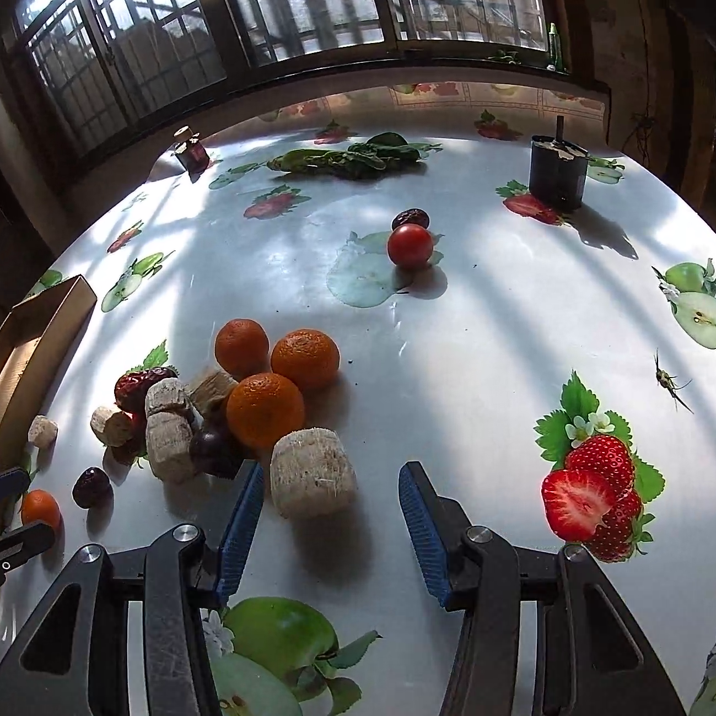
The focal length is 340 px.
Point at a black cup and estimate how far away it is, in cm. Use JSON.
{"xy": [556, 182], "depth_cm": 21.2}
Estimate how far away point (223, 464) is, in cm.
14.5
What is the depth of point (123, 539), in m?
0.14
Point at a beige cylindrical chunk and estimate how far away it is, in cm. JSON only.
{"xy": [311, 470], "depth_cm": 11.7}
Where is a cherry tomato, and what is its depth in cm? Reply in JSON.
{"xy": [409, 244], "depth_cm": 19.6}
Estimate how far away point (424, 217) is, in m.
0.23
